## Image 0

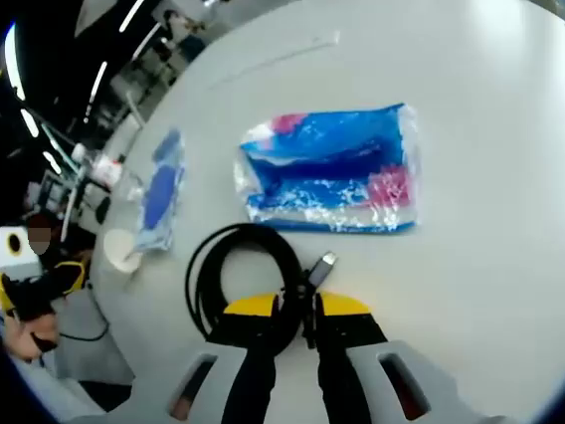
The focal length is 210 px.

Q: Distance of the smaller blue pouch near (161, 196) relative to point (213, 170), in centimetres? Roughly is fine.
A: 11 cm
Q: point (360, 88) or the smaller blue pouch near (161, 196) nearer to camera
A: point (360, 88)
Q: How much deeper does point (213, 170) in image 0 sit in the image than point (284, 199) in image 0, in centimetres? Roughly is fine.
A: 8 cm
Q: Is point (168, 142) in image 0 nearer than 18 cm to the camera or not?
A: no
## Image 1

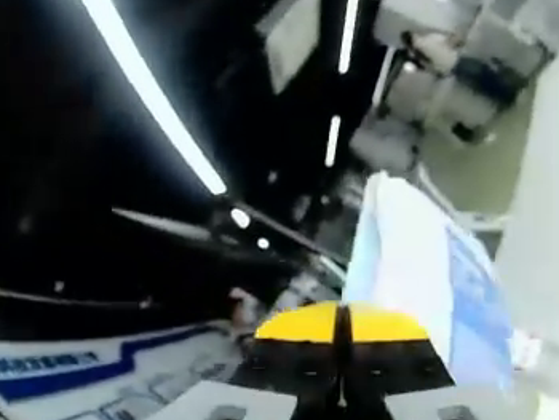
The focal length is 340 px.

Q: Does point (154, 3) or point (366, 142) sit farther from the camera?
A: point (366, 142)
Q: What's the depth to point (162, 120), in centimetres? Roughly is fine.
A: 213 cm
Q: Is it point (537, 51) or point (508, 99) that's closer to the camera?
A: point (537, 51)
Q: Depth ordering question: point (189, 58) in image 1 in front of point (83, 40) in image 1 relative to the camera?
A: no
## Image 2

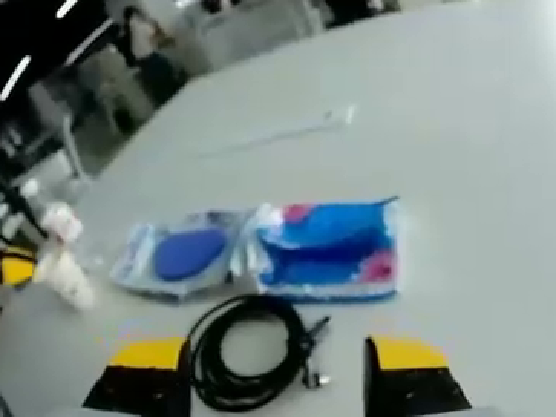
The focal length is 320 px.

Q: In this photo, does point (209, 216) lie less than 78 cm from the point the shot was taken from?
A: yes
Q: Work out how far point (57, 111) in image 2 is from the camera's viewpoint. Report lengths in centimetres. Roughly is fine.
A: 395 cm
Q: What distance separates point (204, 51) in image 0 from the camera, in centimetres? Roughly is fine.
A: 78 cm
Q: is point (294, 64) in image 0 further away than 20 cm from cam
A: yes
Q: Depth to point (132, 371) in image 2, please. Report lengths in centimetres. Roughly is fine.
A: 8 cm
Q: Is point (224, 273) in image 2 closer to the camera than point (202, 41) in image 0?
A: yes
